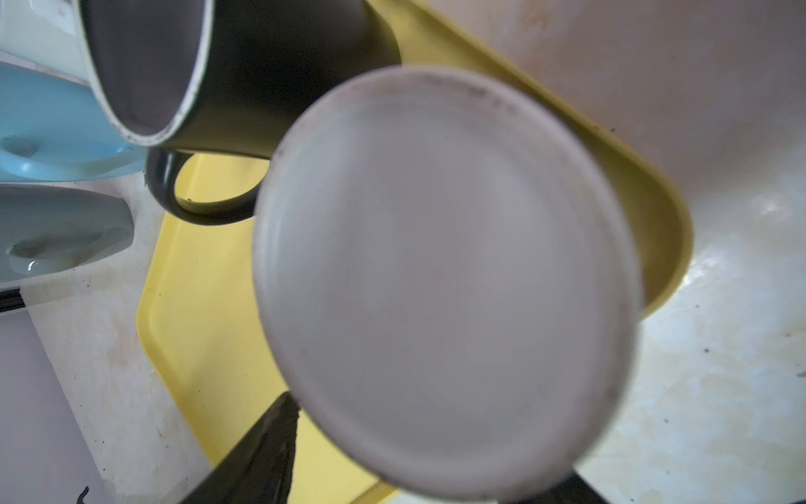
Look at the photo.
<question>how far in front of the tool tip is the yellow tray at pixel column 200, row 333, along the approach
(Unit: cm) Just the number.</question>
<answer>15.1</answer>
<question>how far in front of the tool tip is the black handle at pixel column 231, row 211, along the approach
(Unit: cm) Just the number.</question>
<answer>7.7</answer>
<question>how far in front of the tool tip is the blue mug at pixel column 60, row 142, along the approach
(Unit: cm) Just the number.</question>
<answer>15.3</answer>
<question>how much do we shift the wrist sideways to center the fingers on the black handle at pixel column 231, row 211
(Unit: cm)</question>
<answer>8.7 to the left</answer>
<question>Sideways adjustment for the yellow tray at pixel column 200, row 333 in cm?</question>
<answer>19.5 to the left</answer>
<question>Need the vertical delta between the gripper's pointing axis and the black handle at pixel column 231, row 211 in end-effector coordinates. (Unit: cm)</question>
<answer>3.5 up</answer>
